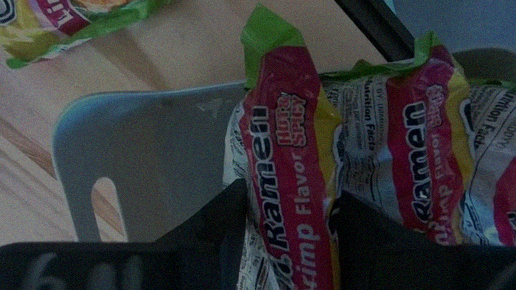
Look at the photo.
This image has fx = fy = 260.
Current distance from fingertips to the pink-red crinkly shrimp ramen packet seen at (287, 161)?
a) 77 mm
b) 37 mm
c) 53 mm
b
